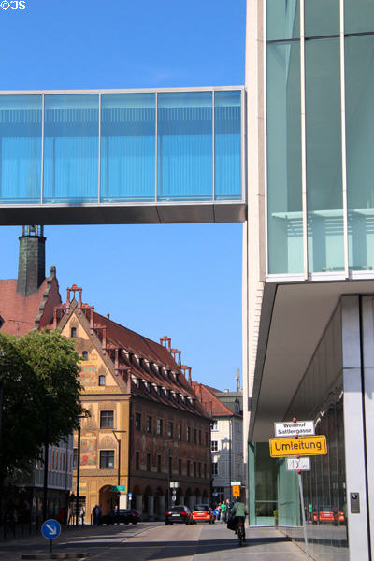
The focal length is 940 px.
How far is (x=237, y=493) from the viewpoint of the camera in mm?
67375

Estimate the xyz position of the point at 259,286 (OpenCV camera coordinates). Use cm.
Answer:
(112, 9, 1459)

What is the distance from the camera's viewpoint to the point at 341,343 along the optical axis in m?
15.0

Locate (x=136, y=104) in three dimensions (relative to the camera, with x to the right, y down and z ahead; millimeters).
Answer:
(-1094, -3856, 20656)

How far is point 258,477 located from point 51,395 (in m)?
12.1

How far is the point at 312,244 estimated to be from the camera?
14.2 metres

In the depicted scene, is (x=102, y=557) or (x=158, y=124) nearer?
(x=158, y=124)

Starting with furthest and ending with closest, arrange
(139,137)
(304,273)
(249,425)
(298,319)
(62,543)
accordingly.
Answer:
(249,425) > (62,543) > (139,137) > (298,319) > (304,273)

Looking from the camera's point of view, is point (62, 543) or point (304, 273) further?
point (62, 543)

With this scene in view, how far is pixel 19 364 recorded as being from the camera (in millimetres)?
47750

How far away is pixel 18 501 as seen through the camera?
61.8 metres

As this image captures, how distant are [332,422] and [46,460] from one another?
90.9ft

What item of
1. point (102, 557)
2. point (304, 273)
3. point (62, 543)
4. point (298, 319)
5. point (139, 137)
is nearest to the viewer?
point (304, 273)

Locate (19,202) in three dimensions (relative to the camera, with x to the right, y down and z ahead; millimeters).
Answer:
(-3633, -1690, 20438)

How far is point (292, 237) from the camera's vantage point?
14258 mm

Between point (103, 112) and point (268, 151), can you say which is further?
point (103, 112)

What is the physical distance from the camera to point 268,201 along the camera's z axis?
14453 millimetres

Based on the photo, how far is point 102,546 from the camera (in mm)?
34156

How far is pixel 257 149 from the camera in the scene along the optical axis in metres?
14.9

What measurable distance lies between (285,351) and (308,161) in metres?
7.07

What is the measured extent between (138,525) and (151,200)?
4913 centimetres

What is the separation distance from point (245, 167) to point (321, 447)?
7089mm

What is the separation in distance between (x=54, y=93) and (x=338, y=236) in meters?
9.23
